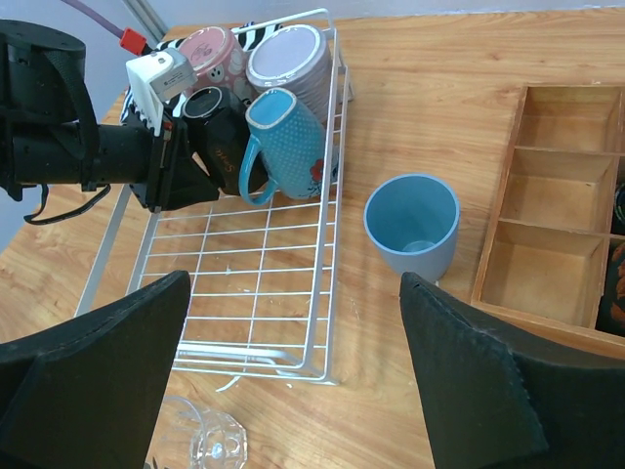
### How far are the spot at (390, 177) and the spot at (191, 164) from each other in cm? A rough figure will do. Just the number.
23

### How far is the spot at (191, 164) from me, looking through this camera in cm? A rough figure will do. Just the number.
41

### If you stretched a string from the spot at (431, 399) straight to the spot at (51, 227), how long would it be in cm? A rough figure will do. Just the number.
74

